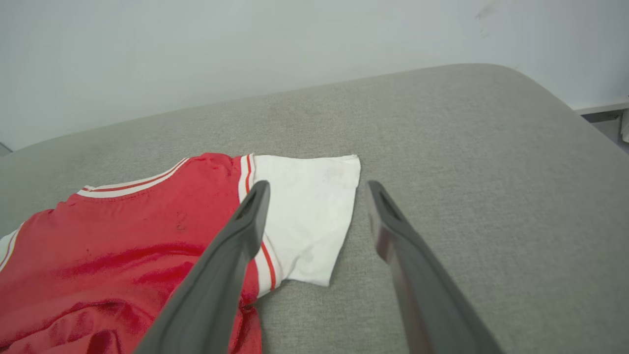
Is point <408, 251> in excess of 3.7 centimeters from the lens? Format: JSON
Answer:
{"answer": true}
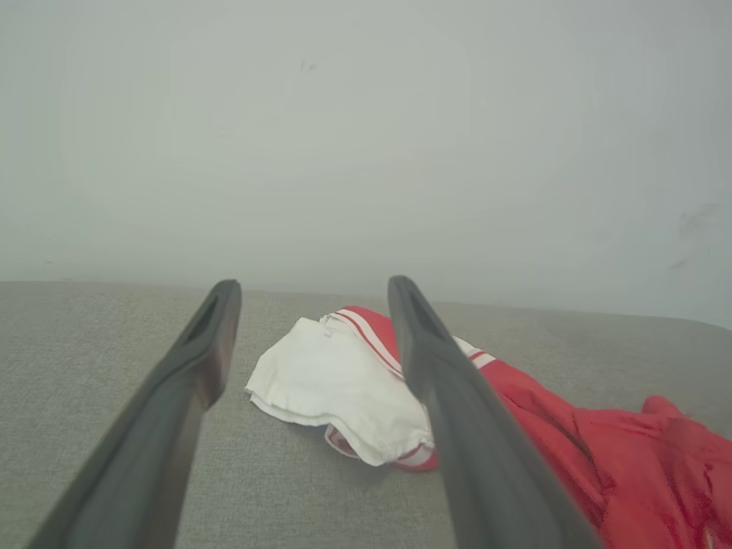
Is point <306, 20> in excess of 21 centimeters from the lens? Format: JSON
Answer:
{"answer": true}
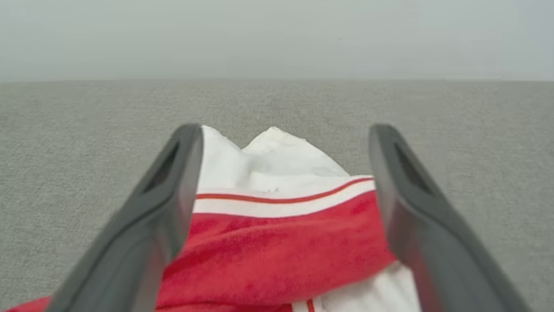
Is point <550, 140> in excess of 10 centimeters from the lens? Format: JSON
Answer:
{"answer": true}
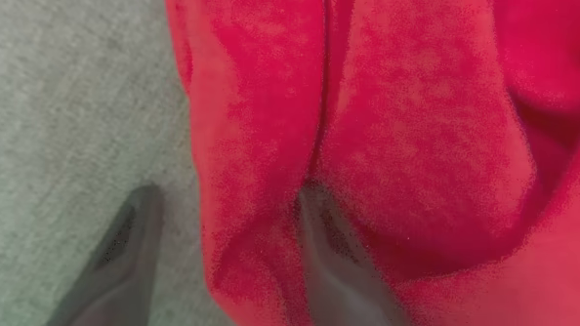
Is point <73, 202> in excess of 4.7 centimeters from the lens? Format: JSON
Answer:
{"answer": true}
